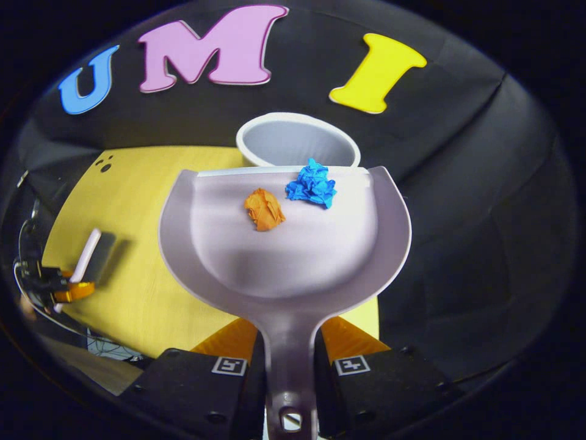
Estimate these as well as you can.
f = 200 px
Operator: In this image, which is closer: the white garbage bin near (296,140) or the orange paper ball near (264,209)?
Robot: The orange paper ball.
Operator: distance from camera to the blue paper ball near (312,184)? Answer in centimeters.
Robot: 17.6 cm.
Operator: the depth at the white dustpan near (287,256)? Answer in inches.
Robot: 6.6 in.
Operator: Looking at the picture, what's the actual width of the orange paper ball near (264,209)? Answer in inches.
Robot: 1.2 in.
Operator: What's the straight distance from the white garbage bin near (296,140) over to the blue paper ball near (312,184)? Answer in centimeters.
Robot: 30.9 cm.
